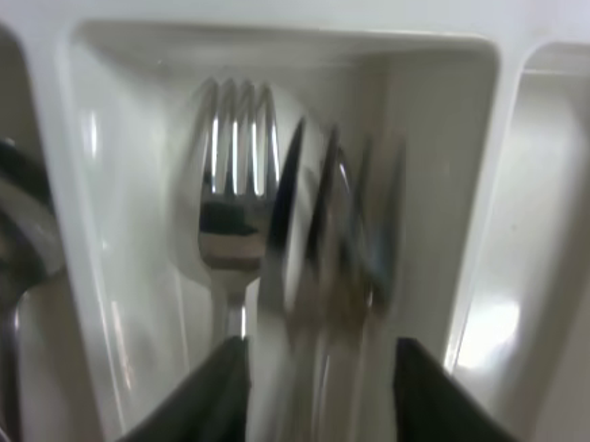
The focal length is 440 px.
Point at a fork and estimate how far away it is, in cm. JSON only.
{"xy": [236, 204], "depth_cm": 14.4}
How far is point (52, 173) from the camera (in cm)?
9.4
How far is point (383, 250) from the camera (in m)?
0.17
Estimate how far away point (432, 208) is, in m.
0.14
